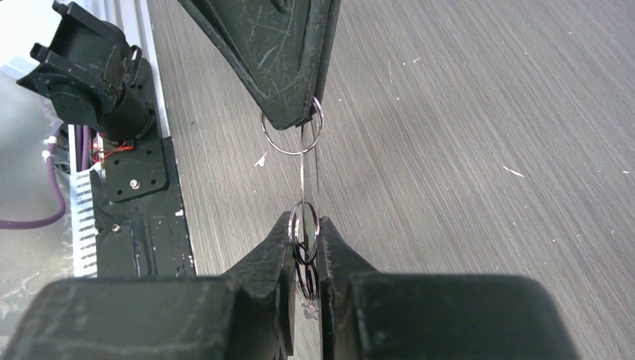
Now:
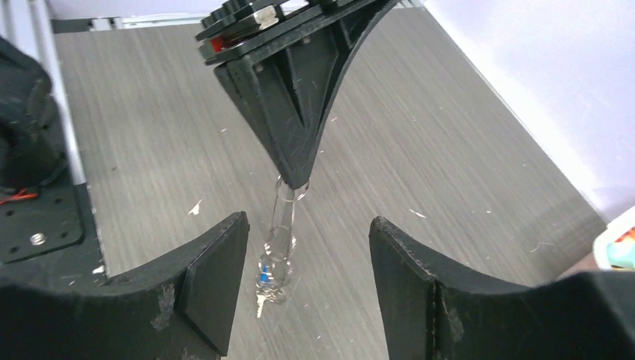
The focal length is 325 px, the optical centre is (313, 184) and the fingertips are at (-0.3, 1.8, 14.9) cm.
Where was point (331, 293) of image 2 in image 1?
[393, 253]
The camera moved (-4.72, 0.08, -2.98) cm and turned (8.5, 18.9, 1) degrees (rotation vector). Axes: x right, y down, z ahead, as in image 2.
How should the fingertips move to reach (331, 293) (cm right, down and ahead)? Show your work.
In image 1: (393, 253)
Lens distortion: small
With the camera's turn undone = (393, 253) rotated by (-8.5, -18.9, -1) degrees = (287, 303)
Shift in x = 287 − 331 = -44 px
Pixels from centre = 287 − 313 = -26 px
Depth = (focal length × move right − pixels from centre × move ahead) ÷ shift = (325 × (-4.72) − (-26) × (-2.98)) ÷ (-44) = (-1534 − 77.48) ÷ (-44) = -1611.48 ÷ (-44) = 36.6 cm
Right of the camera = (x − centre x) × depth ÷ focal length = (331 − 313) × 36.6 ÷ 325 = 2.0 cm
Down from the camera = (y − centre y) × depth ÷ focal length = (293 − 184) × 36.6 ÷ 325 = 12.3 cm
From the fingertips = (right, down, depth) − fingertips = (2.0, 12.3, 36.6) − (-0.3, 1.8, 14.9) = (2.3, 10.5, 21.7) cm
Between the fingers? no
